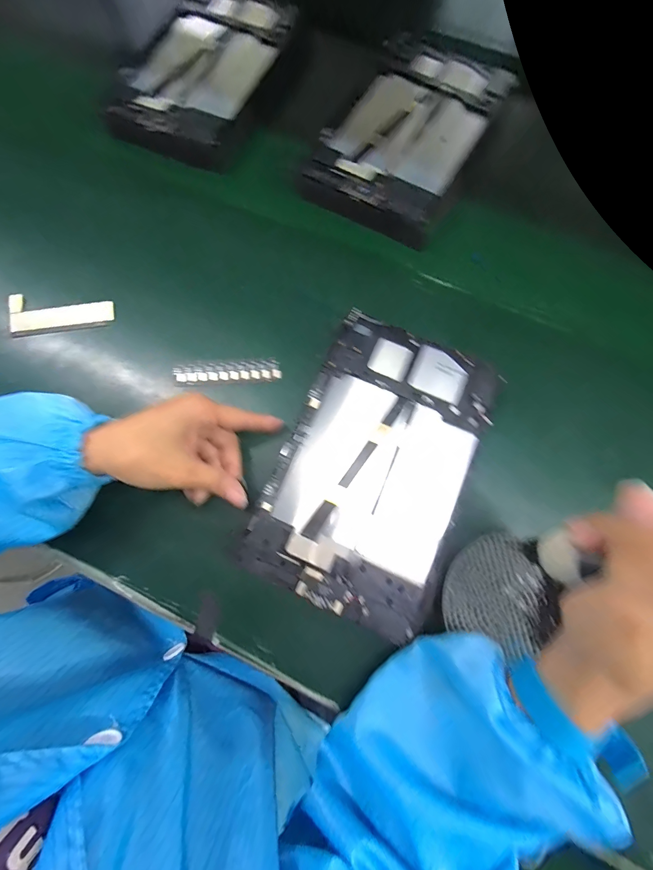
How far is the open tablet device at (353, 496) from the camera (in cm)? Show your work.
Endpoints: (435, 344), (319, 608)
Actual span ≈ 24.0 cm
Span in pixels = √((435 − 319)² + (608 − 344)²) = 288 px
Focal length ≈ 330 px
Distance from the camera = focal length × actual span ÷ span in pixels = 330 × 24.0 ÷ 288 = 27.5 cm
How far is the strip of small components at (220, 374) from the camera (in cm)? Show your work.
Endpoints: (172, 375), (281, 370)
Actual span ≈ 10.5 cm
Span in pixels = √((281 − 172)² + (375 − 370)²) = 109 px
Distance from the camera = focal length × actual span ÷ span in pixels = 330 × 10.5 ÷ 109 = 31.8 cm
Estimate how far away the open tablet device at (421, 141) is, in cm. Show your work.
Endpoints: (457, 38), (355, 222)
Actual span ≈ 23.4 cm
Span in pixels = √((457 − 355)² + (222 − 38)²) = 210 px
Distance from the camera = focal length × actual span ÷ span in pixels = 330 × 23.4 ÷ 210 = 36.8 cm
